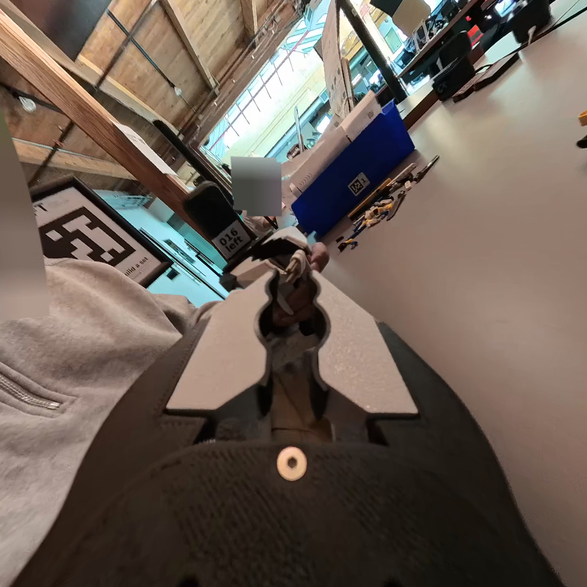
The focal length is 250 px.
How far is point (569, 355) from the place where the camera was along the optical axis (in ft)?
0.366

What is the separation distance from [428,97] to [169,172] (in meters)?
1.701

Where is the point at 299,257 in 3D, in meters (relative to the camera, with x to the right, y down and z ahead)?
(0.004, -0.022, 0.154)

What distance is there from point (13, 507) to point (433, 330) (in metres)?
0.283

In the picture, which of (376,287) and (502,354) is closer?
(502,354)

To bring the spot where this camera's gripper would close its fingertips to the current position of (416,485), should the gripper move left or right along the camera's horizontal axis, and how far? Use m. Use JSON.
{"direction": "right", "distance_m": 0.023}

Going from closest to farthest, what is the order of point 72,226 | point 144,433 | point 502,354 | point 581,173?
point 144,433, point 502,354, point 581,173, point 72,226

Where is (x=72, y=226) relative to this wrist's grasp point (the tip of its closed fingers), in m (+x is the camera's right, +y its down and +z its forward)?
(-0.519, -0.142, 0.425)

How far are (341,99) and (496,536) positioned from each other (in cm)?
144.2

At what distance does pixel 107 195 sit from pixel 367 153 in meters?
5.691

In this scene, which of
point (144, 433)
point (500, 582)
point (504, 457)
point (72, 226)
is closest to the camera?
point (500, 582)

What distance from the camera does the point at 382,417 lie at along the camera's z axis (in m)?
0.063

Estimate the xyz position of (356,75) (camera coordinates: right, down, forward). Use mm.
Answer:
(1270, -4375, 4932)

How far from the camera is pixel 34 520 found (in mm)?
143

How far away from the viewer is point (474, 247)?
19.9cm

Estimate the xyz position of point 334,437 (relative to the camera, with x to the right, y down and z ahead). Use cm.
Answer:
(3.1, 10.9, 18.6)

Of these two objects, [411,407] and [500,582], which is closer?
[500,582]

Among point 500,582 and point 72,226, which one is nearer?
point 500,582

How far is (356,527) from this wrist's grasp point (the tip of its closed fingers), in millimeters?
124

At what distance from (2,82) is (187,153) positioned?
11.377ft

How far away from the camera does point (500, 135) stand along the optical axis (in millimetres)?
293

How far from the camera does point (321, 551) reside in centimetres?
3.9

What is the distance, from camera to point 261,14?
15.091 feet

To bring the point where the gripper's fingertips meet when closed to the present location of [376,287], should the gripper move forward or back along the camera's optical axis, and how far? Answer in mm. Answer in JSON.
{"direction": "forward", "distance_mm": 112}

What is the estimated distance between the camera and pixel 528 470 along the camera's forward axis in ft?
0.318

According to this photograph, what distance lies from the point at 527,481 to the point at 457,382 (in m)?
0.049

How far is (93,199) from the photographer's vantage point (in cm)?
62.7
